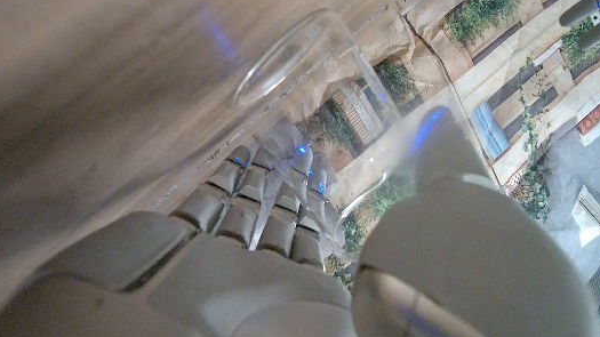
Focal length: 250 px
> Would you say the surface at column 472, row 133 lies more than 86 centimeters from where the camera is? True or false?
false
> distance from camera to the surface at column 586, row 70? A rough figure will do.
74 centimeters
> Find the distance between the surface at column 52, row 243 and the camera. A rough figure will do.
10 centimeters
> please estimate depth for the surface at column 533, row 203
A rough figure will do.
65 centimeters
> Where along the depth axis is the surface at column 495, row 101, counting from the camera? A rough figure will do.
64 centimeters
